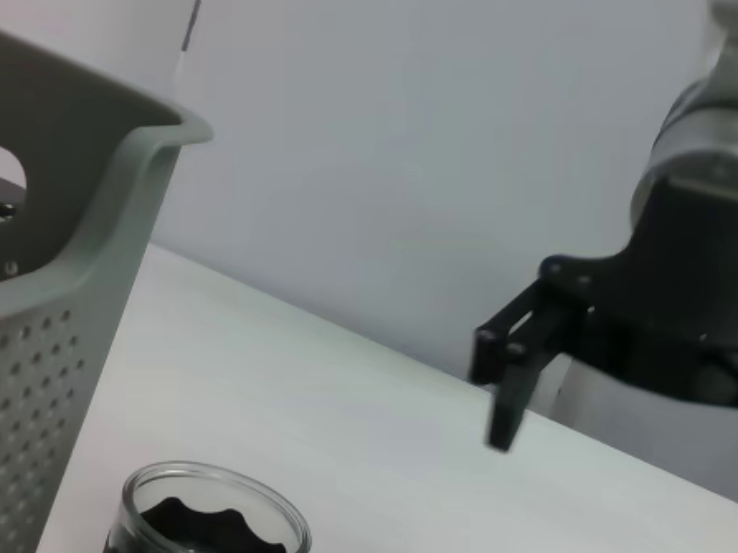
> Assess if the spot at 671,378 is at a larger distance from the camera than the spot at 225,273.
No.
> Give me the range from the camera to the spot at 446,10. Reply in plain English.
Close to 79.8 centimetres.
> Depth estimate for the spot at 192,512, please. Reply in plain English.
That's 41.4 centimetres.
